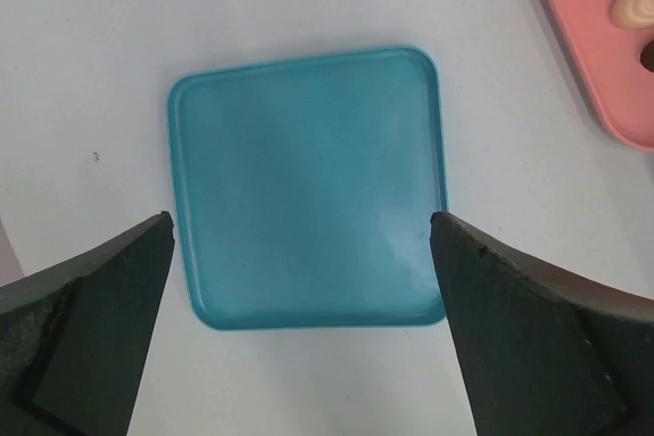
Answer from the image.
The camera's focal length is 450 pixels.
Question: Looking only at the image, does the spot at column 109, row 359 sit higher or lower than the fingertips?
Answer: lower

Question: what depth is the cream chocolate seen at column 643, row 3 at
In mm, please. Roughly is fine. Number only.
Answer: 251

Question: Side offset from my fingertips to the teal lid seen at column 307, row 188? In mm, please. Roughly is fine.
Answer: 4 to the right

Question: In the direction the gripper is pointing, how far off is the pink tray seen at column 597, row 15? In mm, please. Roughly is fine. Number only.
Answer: 157

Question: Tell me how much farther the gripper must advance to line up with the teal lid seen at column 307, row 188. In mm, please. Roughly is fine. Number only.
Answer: 102

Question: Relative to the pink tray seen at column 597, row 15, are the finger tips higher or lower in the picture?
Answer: lower

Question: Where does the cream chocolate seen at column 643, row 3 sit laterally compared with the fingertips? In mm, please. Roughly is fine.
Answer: 195 to the right

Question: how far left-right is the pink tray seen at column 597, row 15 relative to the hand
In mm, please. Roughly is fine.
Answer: 179 to the right

